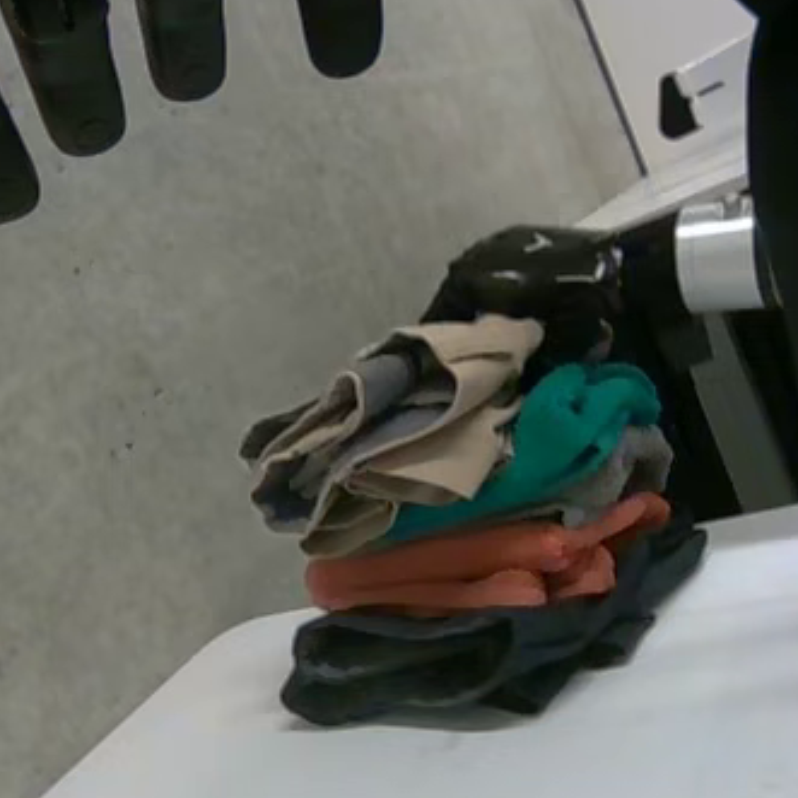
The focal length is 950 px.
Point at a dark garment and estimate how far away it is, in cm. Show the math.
Position in the image: (362, 664)
Edge pixels: (282, 701), (653, 607)
Apparent span = √((653 - 282)² + (701 - 607)²) = 383 px
Real span ≈ 24.9 cm
Depth = focal length × real span / apparent span = 950 × 24.9 / 383 = 61.8 cm
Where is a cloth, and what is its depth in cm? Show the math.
Position in the image: (572, 418)
Edge pixels: (435, 532), (638, 369)
Apparent span = √((638 - 435)² + (532 - 369)²) = 260 px
Real span ≈ 15.9 cm
Depth = focal length × real span / apparent span = 950 × 15.9 / 260 = 58.1 cm
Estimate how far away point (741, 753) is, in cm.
43.4
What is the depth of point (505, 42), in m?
2.032
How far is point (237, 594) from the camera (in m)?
0.993
